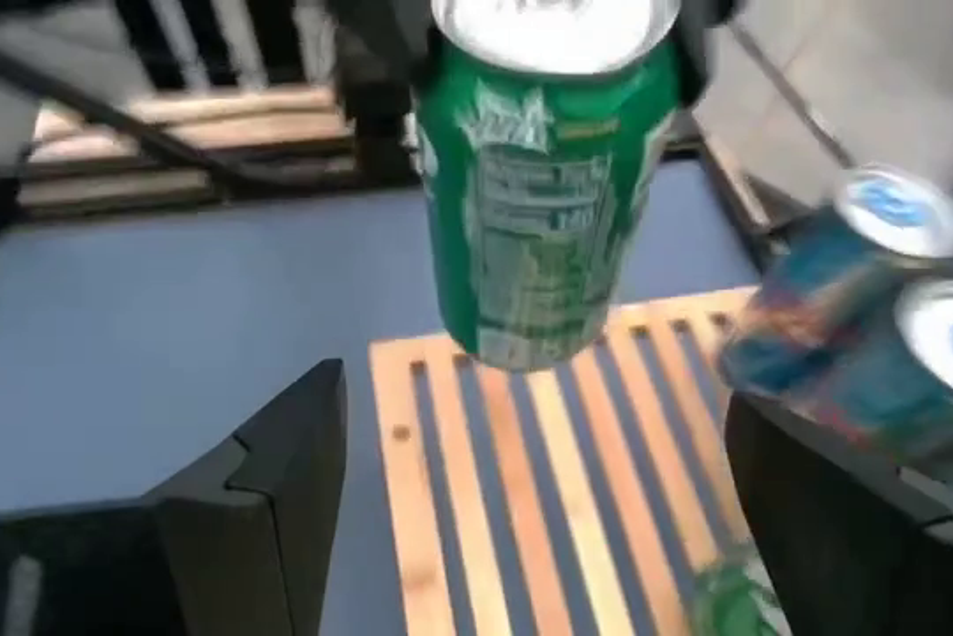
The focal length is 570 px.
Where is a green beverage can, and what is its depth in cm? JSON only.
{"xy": [546, 108], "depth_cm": 12.7}
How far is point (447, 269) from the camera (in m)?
0.19
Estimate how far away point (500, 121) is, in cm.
13.1
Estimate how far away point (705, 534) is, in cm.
26.9
